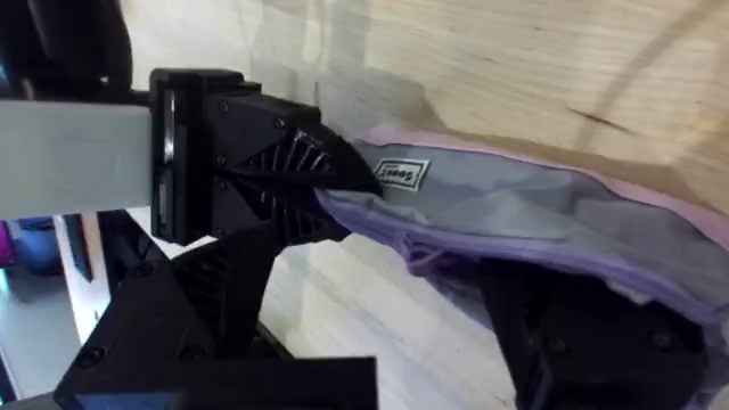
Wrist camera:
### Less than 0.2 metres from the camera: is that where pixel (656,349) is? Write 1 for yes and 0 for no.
1

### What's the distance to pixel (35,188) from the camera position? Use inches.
8.1 inches.

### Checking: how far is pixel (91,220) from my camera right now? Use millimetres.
1329 millimetres.

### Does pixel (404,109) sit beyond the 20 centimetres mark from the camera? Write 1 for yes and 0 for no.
1

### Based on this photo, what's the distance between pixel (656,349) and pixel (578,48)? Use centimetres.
16.2 centimetres.

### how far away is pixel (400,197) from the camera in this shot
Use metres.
0.223 metres.

